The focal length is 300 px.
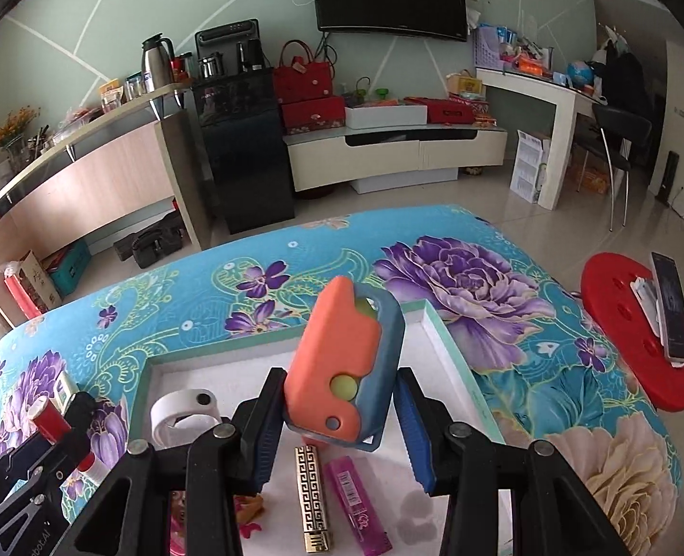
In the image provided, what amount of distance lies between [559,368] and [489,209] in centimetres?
134.4

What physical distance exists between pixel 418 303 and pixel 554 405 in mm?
165

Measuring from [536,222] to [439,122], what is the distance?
73.9 centimetres

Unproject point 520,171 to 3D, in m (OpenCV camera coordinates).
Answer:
(1.039, -0.644, 1.408)

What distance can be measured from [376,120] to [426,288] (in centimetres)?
122.6

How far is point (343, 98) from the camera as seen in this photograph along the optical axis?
1.26 meters

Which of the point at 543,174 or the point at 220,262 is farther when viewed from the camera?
the point at 543,174

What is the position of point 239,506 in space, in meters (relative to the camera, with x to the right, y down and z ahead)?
(-0.069, 0.152, 0.143)

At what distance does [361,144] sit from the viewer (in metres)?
1.28

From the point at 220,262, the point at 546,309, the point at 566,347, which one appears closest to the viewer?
the point at 566,347

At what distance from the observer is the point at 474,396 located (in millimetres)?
199

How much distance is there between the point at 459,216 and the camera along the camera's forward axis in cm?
44.7

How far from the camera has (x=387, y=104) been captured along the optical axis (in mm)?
1276

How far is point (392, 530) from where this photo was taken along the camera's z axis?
143mm

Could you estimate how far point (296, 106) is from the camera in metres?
1.22

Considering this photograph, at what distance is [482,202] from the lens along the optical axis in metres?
1.41

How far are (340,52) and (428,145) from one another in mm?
702

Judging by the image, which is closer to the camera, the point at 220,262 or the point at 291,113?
the point at 220,262

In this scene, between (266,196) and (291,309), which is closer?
(291,309)

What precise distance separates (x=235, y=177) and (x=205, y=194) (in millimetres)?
254

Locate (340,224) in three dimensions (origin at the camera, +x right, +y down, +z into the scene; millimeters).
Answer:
(-3, -78, 425)

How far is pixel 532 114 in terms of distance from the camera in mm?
1684

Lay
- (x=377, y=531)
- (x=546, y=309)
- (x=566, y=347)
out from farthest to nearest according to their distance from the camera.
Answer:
1. (x=546, y=309)
2. (x=566, y=347)
3. (x=377, y=531)
